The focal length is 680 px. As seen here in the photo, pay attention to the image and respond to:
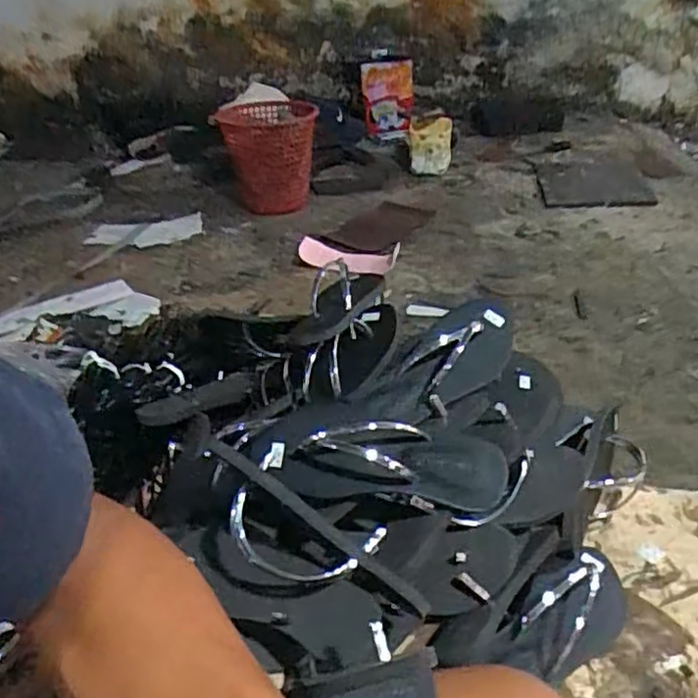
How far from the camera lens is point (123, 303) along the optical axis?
1331 mm

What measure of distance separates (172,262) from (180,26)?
96.2cm

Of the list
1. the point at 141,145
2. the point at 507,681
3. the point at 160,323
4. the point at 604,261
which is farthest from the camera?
the point at 141,145

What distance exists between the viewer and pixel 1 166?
211.4 centimetres

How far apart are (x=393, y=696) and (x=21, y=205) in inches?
77.47

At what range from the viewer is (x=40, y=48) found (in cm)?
209.8

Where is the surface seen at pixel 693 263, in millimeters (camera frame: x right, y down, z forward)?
(695, -173, 1368)

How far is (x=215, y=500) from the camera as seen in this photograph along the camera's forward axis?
0.882 m

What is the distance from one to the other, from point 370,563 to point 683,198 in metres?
1.588

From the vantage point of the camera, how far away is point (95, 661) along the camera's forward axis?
316mm

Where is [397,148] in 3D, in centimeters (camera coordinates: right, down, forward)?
(14.4, -59.3, 200.7)

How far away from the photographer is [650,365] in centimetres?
114.3

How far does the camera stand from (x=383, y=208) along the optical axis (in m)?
1.815

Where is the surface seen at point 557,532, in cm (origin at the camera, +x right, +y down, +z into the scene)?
(21.6, 19.0, 70.3)

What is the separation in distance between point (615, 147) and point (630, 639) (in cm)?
171.3

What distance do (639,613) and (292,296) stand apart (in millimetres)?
879

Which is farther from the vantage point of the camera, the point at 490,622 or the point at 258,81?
the point at 258,81

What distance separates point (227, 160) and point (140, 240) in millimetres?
470

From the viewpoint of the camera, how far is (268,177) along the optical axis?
183.2 cm

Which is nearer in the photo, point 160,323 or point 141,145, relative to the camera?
point 160,323

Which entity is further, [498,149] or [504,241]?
[498,149]

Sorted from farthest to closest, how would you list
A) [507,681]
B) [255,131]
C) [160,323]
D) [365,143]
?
[365,143] → [255,131] → [160,323] → [507,681]

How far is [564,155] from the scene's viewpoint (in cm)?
214.6
